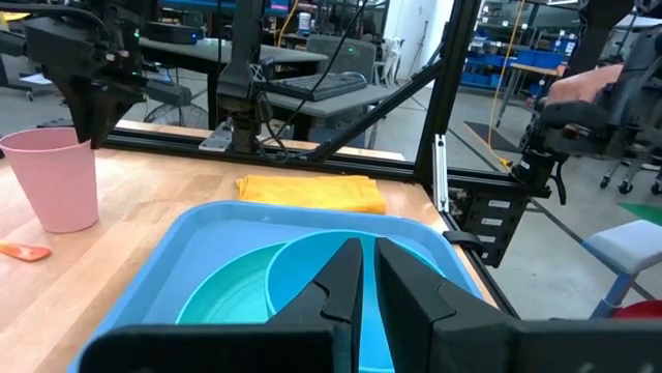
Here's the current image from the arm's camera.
How far from the camera would you say the table near [134, 223] is?
Answer:
0.431 metres
Point [155, 85] is how far from the camera?
Answer:
0.369 metres
Depth order question: does point [490, 59] come after point [457, 318] going away from the camera?
Answer:
Yes
Depth of point [246, 112] from the viewer?
Answer:
0.624 metres
